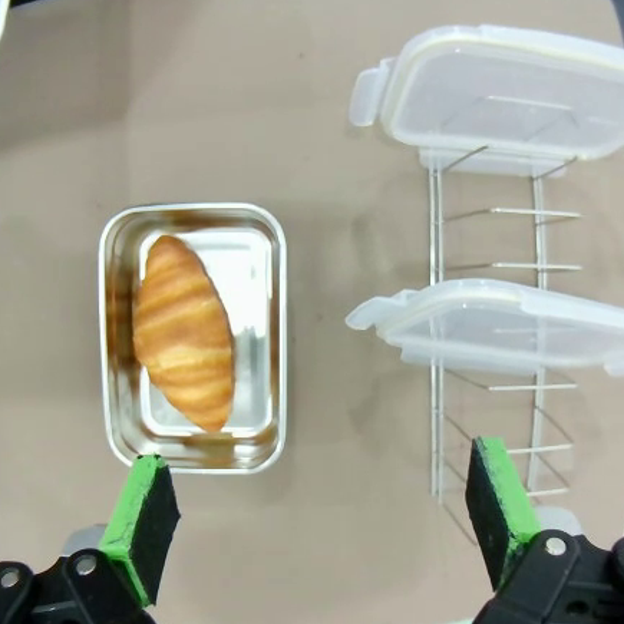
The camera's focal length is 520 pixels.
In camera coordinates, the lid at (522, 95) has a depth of 27.9 centimetres.
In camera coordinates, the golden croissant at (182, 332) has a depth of 34.9 centimetres.
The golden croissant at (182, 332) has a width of 7.0 centimetres.
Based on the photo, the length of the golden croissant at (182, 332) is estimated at 12.5 centimetres.
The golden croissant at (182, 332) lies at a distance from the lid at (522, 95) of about 27.0 centimetres.
